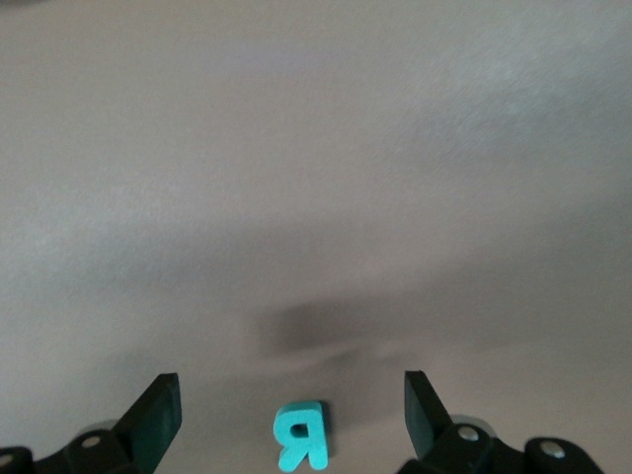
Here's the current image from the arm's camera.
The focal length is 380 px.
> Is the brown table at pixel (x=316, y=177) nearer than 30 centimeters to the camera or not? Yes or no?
Yes
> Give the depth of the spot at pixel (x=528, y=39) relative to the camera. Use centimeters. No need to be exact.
Maybe 16 centimeters.
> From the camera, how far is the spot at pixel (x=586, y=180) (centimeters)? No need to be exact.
That's 17 centimeters.
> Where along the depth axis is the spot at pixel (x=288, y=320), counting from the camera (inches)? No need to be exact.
It's about 7 inches away.
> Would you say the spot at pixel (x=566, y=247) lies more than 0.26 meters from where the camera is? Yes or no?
No
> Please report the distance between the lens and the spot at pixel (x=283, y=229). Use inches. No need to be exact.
It's 7 inches away.
